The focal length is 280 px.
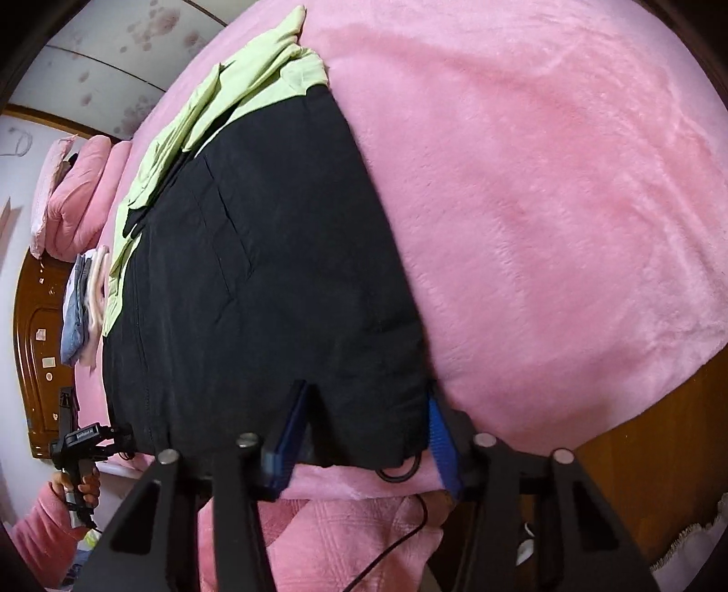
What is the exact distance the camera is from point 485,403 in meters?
0.110

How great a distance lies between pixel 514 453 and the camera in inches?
2.74

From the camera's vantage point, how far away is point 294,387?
0.377ft

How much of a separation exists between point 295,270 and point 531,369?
0.115 meters

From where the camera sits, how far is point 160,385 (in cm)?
19.8

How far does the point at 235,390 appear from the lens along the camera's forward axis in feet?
0.479

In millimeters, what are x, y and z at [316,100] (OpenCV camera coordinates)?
(-30, -133, 136)

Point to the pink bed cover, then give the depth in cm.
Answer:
(546, 205), 9.5 cm

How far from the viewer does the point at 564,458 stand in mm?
61

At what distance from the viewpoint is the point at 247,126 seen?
15.9 cm

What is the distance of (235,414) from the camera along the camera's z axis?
0.484 feet

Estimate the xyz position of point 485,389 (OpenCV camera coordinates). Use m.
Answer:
(0.051, 0.032, 0.109)

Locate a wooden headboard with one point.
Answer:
(36,345)

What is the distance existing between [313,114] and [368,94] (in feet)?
0.119

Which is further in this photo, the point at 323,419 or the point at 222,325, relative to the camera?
the point at 222,325

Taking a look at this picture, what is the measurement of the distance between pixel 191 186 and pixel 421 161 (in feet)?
0.623

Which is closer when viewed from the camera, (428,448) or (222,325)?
(428,448)

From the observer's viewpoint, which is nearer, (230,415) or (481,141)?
(481,141)

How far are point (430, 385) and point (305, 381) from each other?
0.055 m
